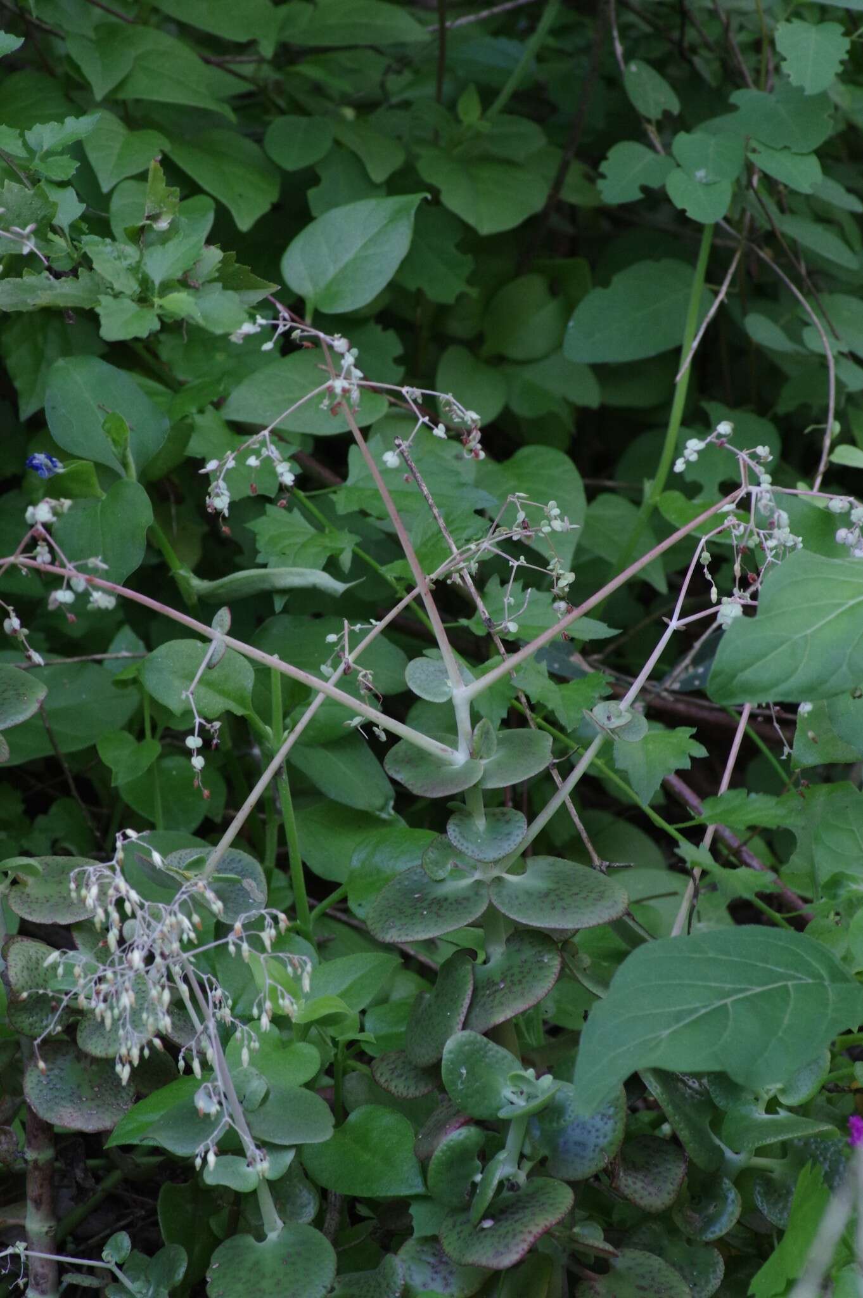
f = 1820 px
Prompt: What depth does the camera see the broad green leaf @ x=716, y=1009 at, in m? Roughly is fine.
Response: 0.46 meters.

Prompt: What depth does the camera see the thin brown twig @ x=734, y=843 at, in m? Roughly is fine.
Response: 0.65 meters.

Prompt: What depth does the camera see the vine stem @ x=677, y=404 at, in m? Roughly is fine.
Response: 0.70 meters.

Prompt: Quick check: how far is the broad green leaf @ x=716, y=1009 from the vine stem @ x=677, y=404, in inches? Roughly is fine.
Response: 12 inches.

